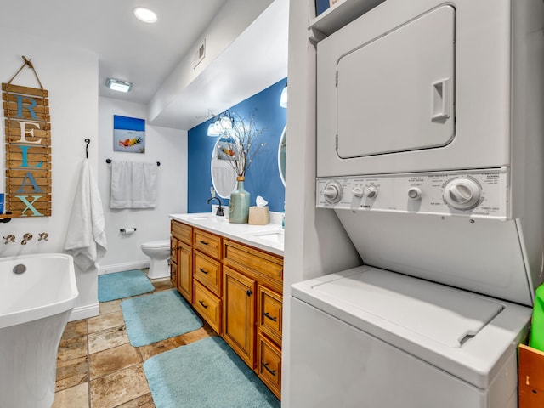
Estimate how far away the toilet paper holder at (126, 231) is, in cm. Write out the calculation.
Edge pixels: (119, 231), (136, 230)
Actual size ≈ 25.1 cm
Size in pixels = √((136 - 119)² + (231 - 230)²) = 17 px
Focal length ≈ 260 px
Depth = focal length × actual size / size in pixels = 260 × 25.1 / 17 = 383.9 cm
